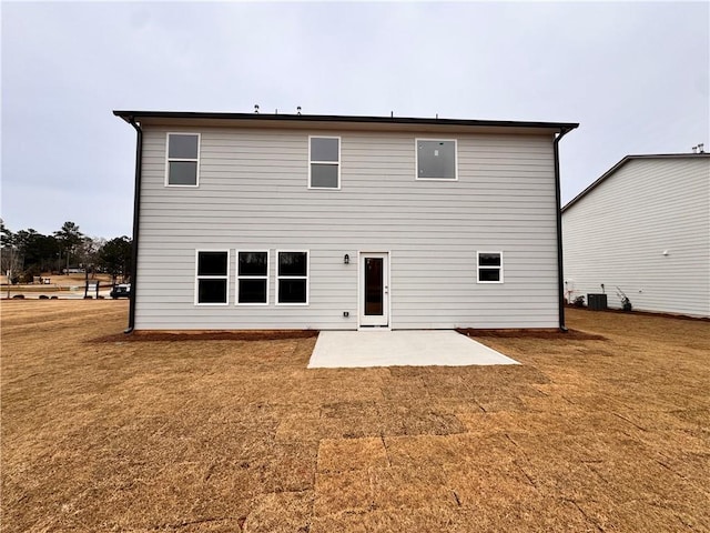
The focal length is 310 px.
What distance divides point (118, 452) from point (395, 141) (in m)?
7.92

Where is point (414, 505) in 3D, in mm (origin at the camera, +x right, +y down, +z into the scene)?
(376, 1515, 1953)

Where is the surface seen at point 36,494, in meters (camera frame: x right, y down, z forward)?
(-2.13, 1.53, 2.06)

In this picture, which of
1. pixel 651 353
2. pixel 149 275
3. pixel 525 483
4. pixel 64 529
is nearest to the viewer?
pixel 64 529

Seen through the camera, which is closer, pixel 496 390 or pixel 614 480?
pixel 614 480

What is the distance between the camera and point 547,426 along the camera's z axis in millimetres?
3010

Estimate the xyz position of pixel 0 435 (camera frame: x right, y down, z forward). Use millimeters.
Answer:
(-3281, 1566, 2854)

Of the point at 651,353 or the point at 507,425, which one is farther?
the point at 651,353

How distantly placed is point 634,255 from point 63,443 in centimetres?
1775

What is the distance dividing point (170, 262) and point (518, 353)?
809cm

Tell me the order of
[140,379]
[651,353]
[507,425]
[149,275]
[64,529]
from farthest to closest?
[149,275], [651,353], [140,379], [507,425], [64,529]

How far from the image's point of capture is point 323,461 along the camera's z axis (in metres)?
2.44

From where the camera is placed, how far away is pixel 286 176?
7891mm

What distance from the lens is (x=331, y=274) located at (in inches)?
308

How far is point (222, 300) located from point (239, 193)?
2.71 m

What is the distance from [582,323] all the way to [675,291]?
4643mm

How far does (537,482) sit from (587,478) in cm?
40

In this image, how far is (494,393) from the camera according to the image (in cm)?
388

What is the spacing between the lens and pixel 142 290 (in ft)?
24.8

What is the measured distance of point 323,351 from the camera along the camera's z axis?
5.96 metres

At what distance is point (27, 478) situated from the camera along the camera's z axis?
224 cm

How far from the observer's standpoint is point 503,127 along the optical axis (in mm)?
7984

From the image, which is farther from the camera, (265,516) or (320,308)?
(320,308)
